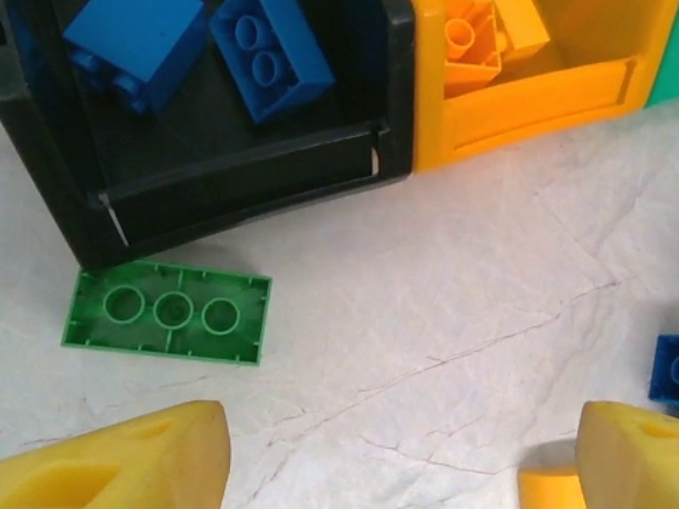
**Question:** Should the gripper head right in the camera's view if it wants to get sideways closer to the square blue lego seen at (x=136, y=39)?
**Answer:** no

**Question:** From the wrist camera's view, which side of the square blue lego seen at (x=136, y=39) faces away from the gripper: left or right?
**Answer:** left

